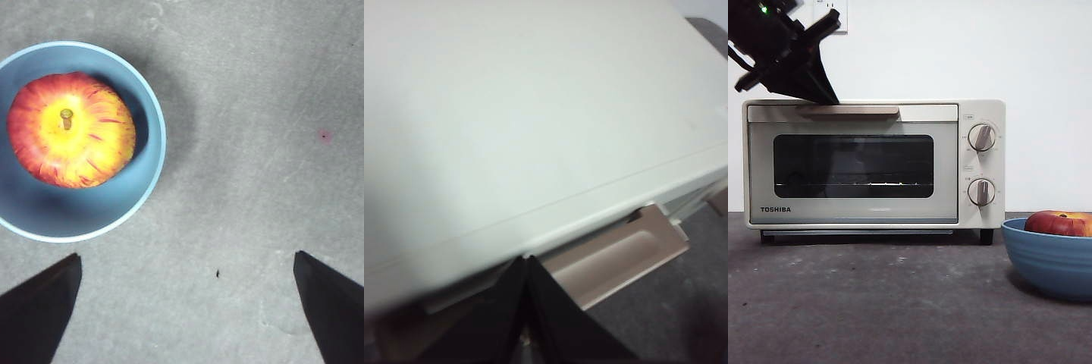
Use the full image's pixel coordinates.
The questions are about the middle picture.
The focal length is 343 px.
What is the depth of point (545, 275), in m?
0.102
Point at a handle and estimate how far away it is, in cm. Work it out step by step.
Position in the image: (620, 253)
Edge pixels: (603, 232), (633, 281)
Size in the image = √((633 − 603)² + (281 − 232)²) = 57 px
Physical size ≈ 2.3 cm
Depth = focal length × physical size ÷ size in the image = 343 × 2.3 ÷ 57 = 13.8 cm
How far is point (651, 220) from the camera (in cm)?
16.4
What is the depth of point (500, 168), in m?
0.141
